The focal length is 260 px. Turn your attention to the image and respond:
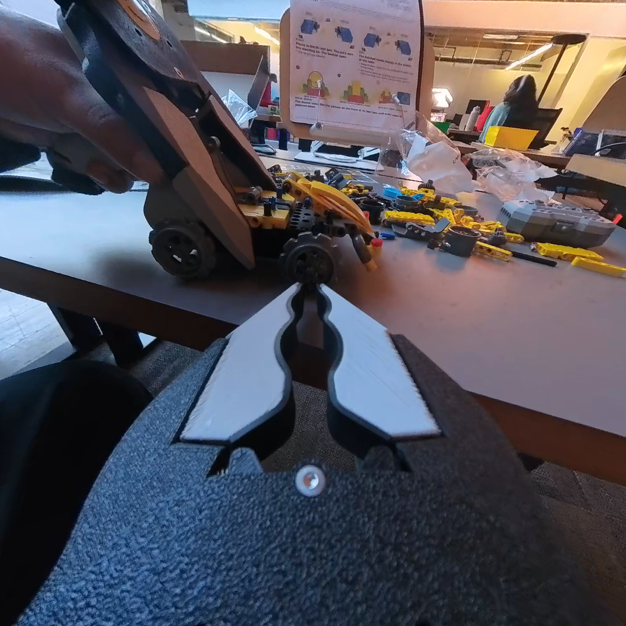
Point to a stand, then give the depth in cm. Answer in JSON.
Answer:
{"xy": [352, 61], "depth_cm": 54.4}

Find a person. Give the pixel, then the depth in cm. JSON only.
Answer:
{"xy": [518, 105], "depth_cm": 249.3}

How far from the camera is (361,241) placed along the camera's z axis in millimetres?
178

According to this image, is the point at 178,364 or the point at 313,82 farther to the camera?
the point at 178,364

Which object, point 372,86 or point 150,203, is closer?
point 150,203

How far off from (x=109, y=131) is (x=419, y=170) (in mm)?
478

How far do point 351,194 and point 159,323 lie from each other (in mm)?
335

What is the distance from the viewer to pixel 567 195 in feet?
2.090

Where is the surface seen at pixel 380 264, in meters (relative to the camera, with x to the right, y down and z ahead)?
(0.057, -0.041, 0.224)

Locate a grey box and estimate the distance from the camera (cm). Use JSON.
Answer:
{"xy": [555, 220], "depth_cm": 29.6}

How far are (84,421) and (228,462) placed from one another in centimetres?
17.0

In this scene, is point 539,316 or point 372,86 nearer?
point 539,316

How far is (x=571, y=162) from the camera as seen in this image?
0.596 metres

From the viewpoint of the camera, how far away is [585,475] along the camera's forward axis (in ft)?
2.526

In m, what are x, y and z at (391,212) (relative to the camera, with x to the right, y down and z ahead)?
(0.098, -0.126, 0.328)

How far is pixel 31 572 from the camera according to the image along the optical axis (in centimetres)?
14.0

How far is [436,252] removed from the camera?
25.9 centimetres

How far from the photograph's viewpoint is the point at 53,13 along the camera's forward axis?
2067 mm

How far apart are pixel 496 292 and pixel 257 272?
7.24 inches

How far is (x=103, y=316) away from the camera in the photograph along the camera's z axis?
0.174 metres
